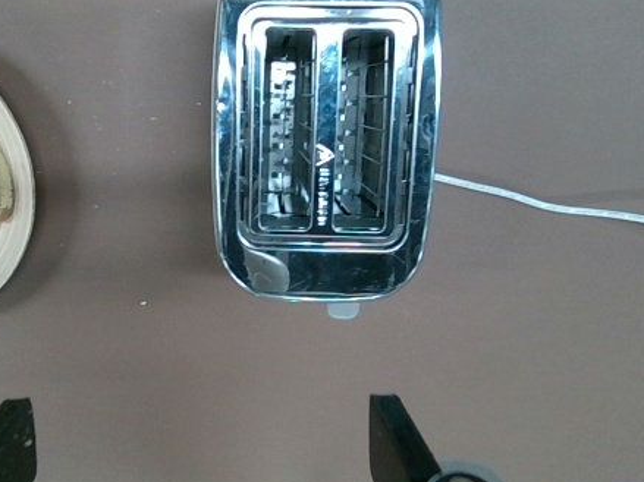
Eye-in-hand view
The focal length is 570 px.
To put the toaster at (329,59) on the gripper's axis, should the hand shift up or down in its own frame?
up

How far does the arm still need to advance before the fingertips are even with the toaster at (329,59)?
23.2 centimeters

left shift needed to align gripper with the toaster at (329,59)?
no

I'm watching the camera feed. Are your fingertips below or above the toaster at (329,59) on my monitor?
below

